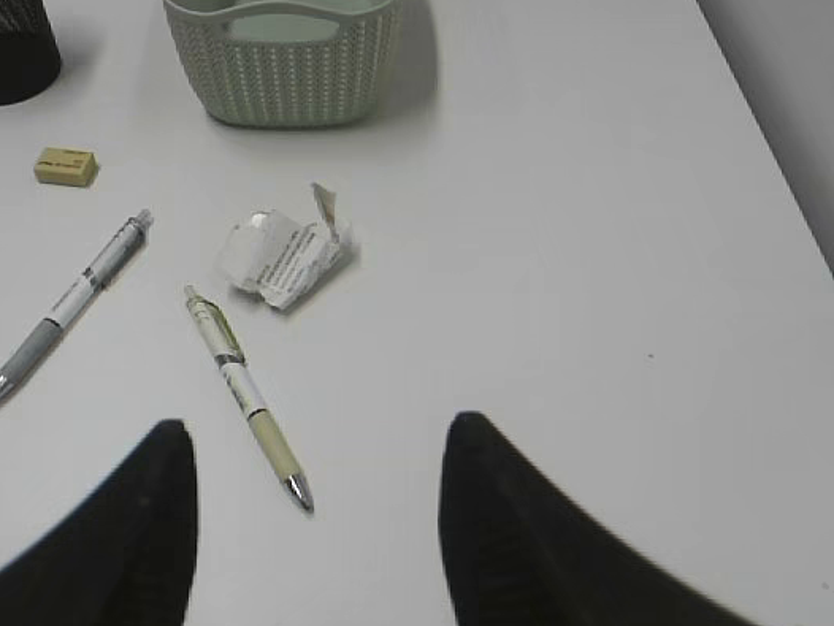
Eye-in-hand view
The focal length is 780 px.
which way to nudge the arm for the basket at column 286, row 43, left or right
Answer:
Hmm, left.
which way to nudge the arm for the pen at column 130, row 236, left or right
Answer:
Hmm, left.
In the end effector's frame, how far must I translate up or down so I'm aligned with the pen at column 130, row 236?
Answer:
It's 7.2 cm down in the gripper's frame.
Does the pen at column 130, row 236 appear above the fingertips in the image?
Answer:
Yes.
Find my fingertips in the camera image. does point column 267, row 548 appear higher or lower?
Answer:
Point column 267, row 548 is lower in the camera image.
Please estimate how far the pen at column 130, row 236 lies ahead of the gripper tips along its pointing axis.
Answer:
The pen at column 130, row 236 is 33.2 cm ahead.
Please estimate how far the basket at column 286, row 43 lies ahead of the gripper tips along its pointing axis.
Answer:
About 38.4 cm.
